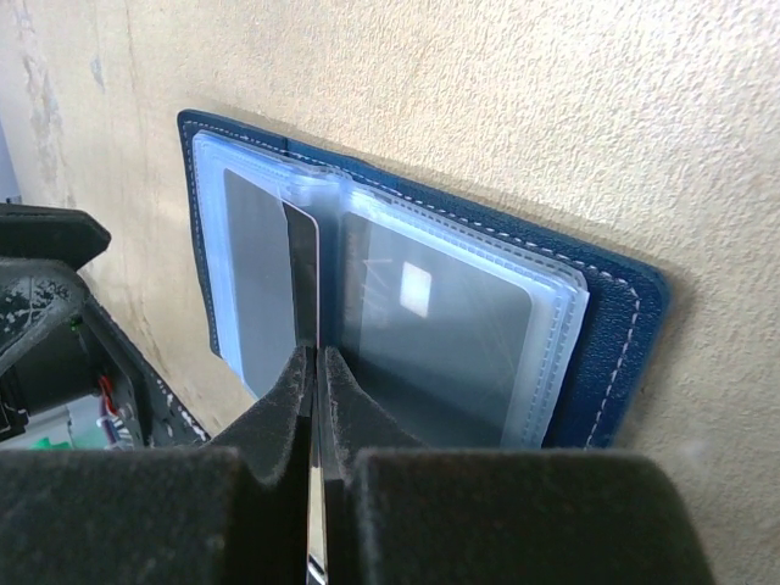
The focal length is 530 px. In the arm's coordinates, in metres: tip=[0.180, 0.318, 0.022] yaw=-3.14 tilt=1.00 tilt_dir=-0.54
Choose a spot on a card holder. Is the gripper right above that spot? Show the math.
Card holder: pixel (600, 329)
Going straight down, the gripper lands at: (353, 340)
Offset right in the picture ≈ 0.070 m
Offset up in the picture ≈ 0.036 m
Picture right, in the arm's axes = (cos(yaw), sin(yaw)) = (cos(-3.14), sin(-3.14)) = (-1.000, -0.002)
Picture up, in the arm's axes = (-sin(yaw), cos(yaw)) = (0.002, -1.000)
Move = offset right * picture right + offset up * picture up = 0.070 * (-1.000, -0.002) + 0.036 * (0.002, -1.000) = (-0.070, -0.036) m
Goal = tip + move = (0.180, 0.318) + (-0.070, -0.036) = (0.110, 0.282) m
Distance to move = sqrt((-0.070)^2 + (-0.036)^2) = 0.079 m
Lined up (within 0.02 m)? 0.079 >= 0.02, so no
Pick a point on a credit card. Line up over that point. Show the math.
Credit card: pixel (302, 274)
Going straight down, the gripper lands at: (353, 340)
Offset right in the picture ≈ -0.008 m
Offset up in the picture ≈ 0.021 m
Picture right, in the arm's axes = (cos(yaw), sin(yaw)) = (cos(-3.14), sin(-3.14)) = (-1.000, -0.002)
Picture up, in the arm's axes = (-sin(yaw), cos(yaw)) = (0.002, -1.000)
Move = offset right * picture right + offset up * picture up = -0.008 * (-1.000, -0.002) + 0.021 * (0.002, -1.000) = (0.008, -0.021) m
Goal = tip + move = (0.180, 0.318) + (0.008, -0.021) = (0.188, 0.297) m
Distance to move = sqrt(0.008^2 + (-0.021)^2) = 0.022 m
Lined up to begin with (within 0.02 m)? 0.022 >= 0.02, so no
